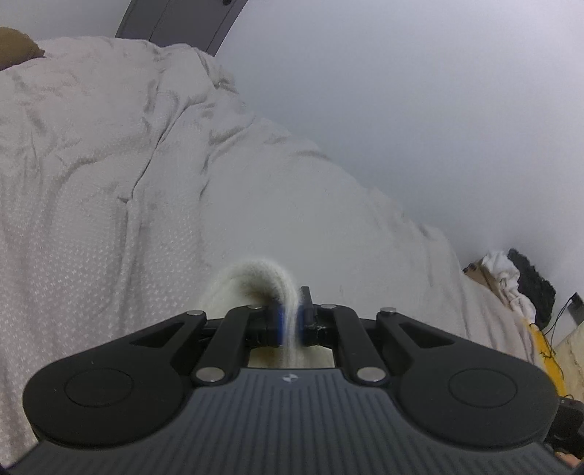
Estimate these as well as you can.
is the white wall at (402, 110) more distant from the lens than the spot at (66, 202)
(yes/no)
=> Yes.
Looking at this photo, what's the depth of the spot at (336, 311) (millimetres)?
=> 106
How far is the pale bedspread at (109, 182) from me, looking through this camera (millimetres)?
=> 243
Can you tell how far the spot at (467, 202) is from the camera (millimetres)?
=> 959
What distance separates the spot at (229, 159) from the camera (millimetres)?
=> 390
depth from camera for the spot at (183, 49)
(Unit: millimetres)
=> 529
Tell me which of the spot at (120, 115) and the spot at (212, 237) sits nearer to the lens.
=> spot at (212, 237)
Please compute the straight-line distance between the pale bedspread at (109, 182) and the white wall at (402, 110). (Unit: millimetres)
=> 1038
